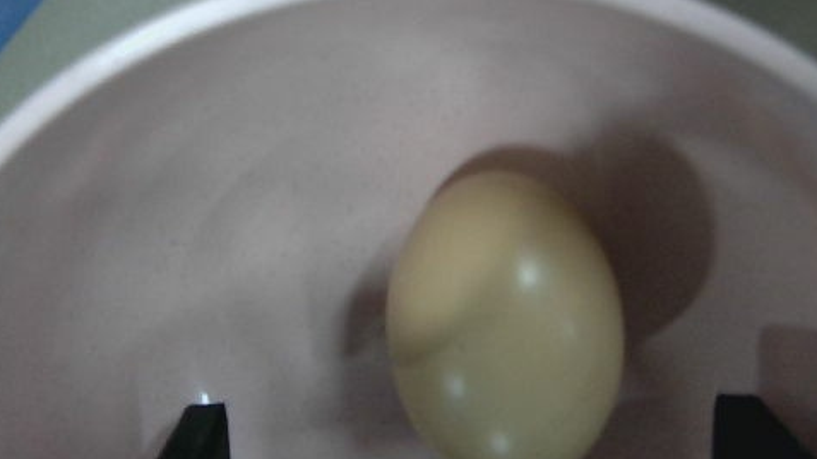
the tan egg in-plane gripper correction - Right by 0.4 centimeters; up by 2.9 centimeters.
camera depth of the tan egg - 13.4 centimeters.
